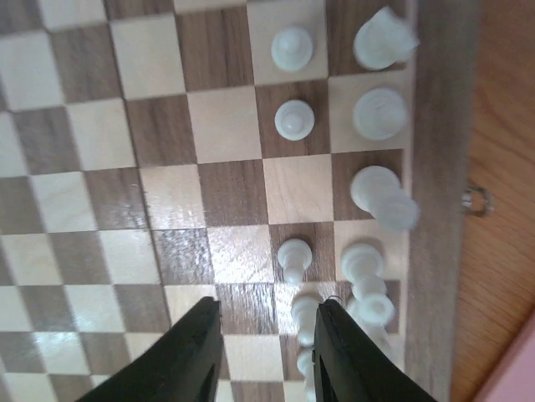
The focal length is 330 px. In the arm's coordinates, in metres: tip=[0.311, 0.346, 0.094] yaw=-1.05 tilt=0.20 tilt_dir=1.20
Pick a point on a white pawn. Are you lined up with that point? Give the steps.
White pawn: at (294, 255)
Spot straight below the gripper: (288, 236)
Error right in the image: about 0.004 m
Error up in the image: about -0.008 m
Image right, in the arm's axes = (cos(yaw), sin(yaw)) = (cos(-1.05), sin(-1.05)) = (0.498, -0.867)
Image up, in the arm's axes = (-sin(yaw), cos(yaw)) = (0.867, 0.498)
Move = error right * image right + error up * image up = 0.004 * (0.498, -0.867) + (-0.008) * (0.867, 0.498) = (-0.005, -0.007) m
Target = tip + move = (0.311, 0.346) + (-0.005, -0.007) = (0.306, 0.339) m
Distance to move = sqrt((-0.005)^2 + (-0.007)^2) = 0.009 m
Lined up (within 0.02 m)? 0.009 < 0.02, so yes
